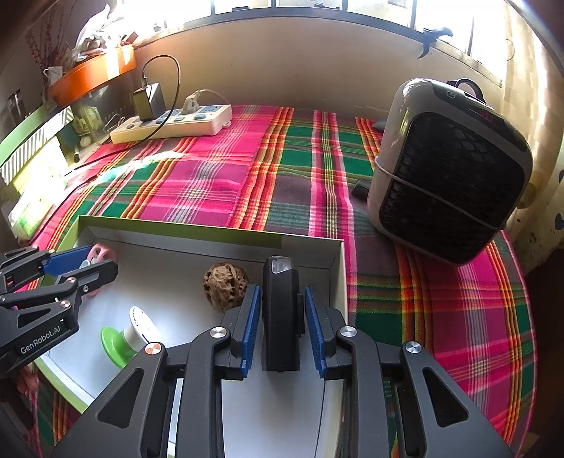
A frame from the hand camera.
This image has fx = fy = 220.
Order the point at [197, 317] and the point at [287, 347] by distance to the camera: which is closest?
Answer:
point at [287, 347]
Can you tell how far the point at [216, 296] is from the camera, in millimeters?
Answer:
118
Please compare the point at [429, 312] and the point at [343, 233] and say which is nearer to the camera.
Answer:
point at [429, 312]
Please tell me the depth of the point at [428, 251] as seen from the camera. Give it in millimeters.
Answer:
145
